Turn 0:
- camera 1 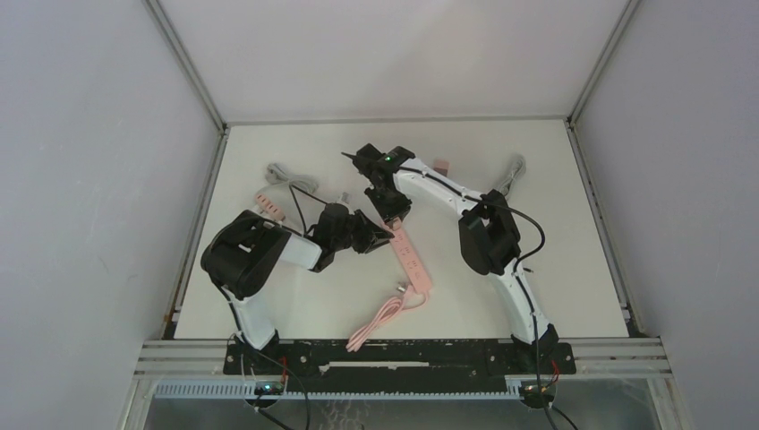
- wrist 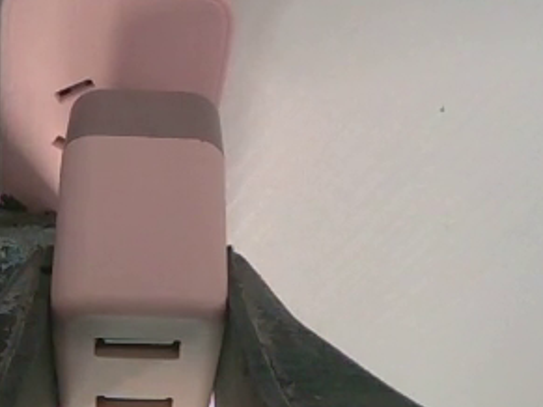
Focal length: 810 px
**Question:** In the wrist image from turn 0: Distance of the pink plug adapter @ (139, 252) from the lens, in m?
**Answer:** Around 0.114 m.

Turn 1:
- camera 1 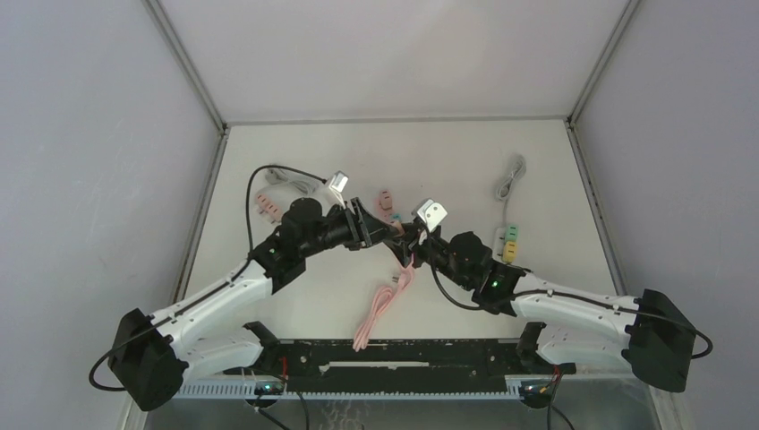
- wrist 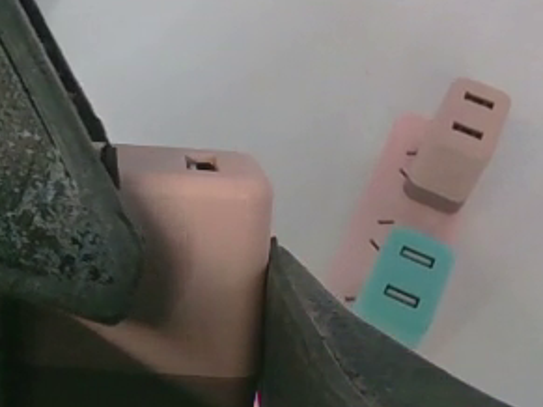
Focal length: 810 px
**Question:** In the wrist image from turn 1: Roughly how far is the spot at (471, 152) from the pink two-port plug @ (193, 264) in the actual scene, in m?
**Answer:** Around 0.237 m.

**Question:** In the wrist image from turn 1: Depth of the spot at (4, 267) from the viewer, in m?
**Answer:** Around 0.106 m.

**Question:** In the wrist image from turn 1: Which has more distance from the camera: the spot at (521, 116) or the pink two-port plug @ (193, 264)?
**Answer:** The spot at (521, 116).

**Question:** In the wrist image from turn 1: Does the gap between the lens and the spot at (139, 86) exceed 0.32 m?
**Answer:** Yes.

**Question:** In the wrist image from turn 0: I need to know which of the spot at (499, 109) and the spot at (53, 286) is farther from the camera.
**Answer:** The spot at (499, 109).

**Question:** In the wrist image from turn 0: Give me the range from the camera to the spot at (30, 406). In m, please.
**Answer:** Around 0.080 m.

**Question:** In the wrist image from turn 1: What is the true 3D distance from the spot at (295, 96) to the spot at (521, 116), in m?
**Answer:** Around 0.118 m.

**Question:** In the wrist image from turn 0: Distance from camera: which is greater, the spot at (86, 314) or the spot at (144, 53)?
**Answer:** The spot at (144, 53).

